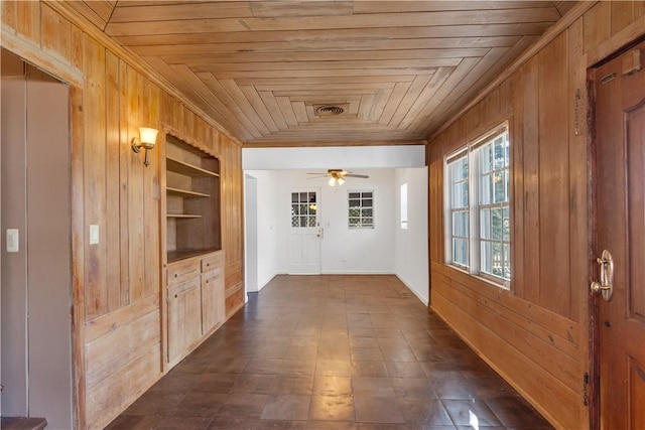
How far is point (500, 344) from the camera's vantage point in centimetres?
274

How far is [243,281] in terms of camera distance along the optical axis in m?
5.19

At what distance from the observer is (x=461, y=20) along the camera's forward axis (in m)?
1.97

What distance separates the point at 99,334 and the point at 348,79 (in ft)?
8.32

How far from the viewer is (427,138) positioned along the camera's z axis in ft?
15.9

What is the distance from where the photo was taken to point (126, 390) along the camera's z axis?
2328 mm

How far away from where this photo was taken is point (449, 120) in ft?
12.8

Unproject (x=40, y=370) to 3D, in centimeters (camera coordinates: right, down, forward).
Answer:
(-159, 88, 192)

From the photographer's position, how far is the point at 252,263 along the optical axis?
6.05m

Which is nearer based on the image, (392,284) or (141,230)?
(141,230)

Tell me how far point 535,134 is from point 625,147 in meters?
0.71

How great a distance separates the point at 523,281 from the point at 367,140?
3108 millimetres

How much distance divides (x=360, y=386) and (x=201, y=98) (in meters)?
2.88

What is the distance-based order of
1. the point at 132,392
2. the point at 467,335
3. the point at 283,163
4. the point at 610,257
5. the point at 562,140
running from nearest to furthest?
the point at 610,257
the point at 562,140
the point at 132,392
the point at 467,335
the point at 283,163

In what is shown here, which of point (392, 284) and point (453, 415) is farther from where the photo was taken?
point (392, 284)

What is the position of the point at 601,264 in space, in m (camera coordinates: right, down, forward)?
(1.39, 0.25, 1.70)

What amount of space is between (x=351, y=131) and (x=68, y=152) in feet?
10.6

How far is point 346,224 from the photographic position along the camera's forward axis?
8.00m

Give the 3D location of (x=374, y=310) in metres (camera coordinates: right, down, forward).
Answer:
(0.73, 1.35, 4.79)

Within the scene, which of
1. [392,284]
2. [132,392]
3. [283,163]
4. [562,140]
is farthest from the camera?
[392,284]

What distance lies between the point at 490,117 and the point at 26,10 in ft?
10.3

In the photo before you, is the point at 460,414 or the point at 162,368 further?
the point at 162,368

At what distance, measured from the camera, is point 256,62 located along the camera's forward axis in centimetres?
249
